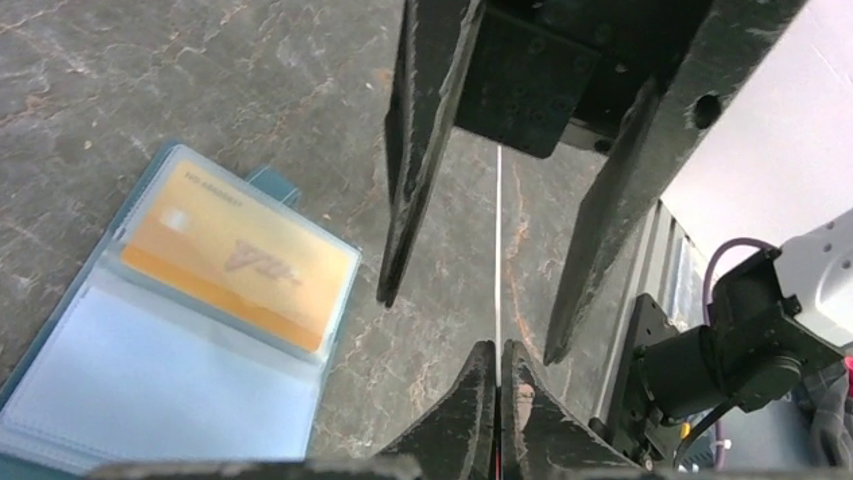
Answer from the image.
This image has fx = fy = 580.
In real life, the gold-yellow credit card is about 86 mm long.
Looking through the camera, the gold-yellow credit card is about 242 mm away.
